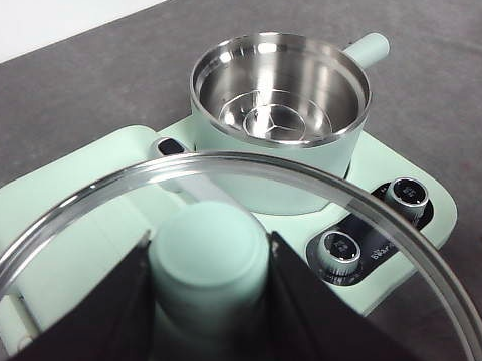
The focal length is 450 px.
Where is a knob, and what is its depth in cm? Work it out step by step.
Position in the image: (338, 250)
Edges: (338, 231), (338, 275)
Apparent size = 275 - 231 = 44 px
Actual size ~ 3.4 cm
Distance from the camera = focal length * actual size / apparent size = 450 * 3.4 / 44 = 34.8 cm
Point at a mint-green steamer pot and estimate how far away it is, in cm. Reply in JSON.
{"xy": [285, 95], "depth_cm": 46.2}
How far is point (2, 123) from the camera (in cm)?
57.8
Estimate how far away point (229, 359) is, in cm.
11.1
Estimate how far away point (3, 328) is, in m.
0.32
